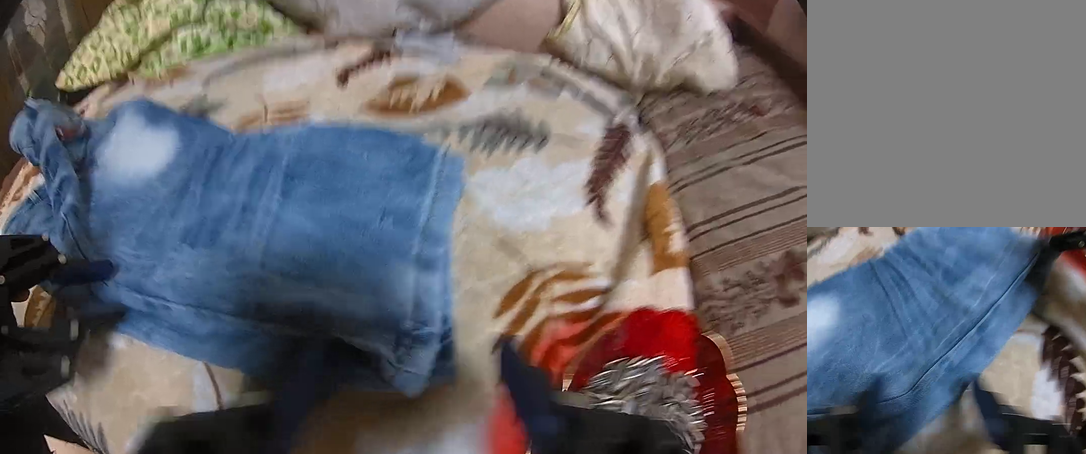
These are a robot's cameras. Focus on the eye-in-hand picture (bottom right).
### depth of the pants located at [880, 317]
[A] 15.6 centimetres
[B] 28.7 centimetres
A

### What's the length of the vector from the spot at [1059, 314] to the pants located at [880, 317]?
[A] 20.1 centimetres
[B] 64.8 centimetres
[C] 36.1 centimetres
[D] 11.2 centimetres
A

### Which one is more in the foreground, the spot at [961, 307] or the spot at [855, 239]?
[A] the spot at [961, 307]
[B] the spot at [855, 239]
A

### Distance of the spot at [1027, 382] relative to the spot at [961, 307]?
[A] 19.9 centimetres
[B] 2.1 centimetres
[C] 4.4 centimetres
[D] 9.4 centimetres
D

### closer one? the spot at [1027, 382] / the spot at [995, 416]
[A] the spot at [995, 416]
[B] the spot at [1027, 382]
A

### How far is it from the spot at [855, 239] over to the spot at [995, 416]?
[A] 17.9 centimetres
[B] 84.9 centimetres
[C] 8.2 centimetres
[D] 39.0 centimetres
D

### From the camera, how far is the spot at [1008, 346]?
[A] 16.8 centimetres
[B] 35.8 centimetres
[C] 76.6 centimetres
A

